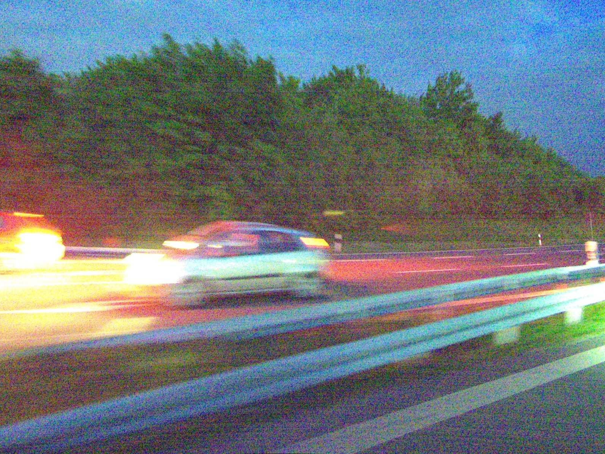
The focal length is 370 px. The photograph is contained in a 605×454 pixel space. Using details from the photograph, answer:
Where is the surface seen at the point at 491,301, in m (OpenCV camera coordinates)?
(4.17, 1.58, 8.47)

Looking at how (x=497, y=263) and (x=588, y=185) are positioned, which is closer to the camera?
(x=497, y=263)

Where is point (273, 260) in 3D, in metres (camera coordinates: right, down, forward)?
(-0.56, 0.62, 7.07)

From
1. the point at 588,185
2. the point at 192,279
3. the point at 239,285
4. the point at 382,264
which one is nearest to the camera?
the point at 192,279

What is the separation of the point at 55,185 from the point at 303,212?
15.6m

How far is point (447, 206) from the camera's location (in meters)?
34.5

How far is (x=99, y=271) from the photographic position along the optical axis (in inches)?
375

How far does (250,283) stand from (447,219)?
30.7 m

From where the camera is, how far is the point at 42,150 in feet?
66.4

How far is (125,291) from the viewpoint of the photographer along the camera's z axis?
7387 mm

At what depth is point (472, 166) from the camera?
39116 mm

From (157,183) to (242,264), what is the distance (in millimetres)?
16719

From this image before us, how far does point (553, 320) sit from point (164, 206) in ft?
67.0

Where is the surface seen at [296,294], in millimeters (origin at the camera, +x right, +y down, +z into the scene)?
(-126, 1356, 7712)

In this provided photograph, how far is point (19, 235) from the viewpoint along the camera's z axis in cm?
835

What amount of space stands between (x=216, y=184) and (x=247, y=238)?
17.0 metres

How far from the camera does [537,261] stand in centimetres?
1791

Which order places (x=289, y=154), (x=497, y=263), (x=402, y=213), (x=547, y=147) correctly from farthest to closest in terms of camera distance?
(x=547, y=147)
(x=402, y=213)
(x=289, y=154)
(x=497, y=263)

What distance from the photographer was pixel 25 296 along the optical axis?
258 inches

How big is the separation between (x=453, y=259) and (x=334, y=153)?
527 inches

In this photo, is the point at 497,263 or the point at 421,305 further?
the point at 497,263

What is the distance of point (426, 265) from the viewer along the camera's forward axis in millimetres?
15251
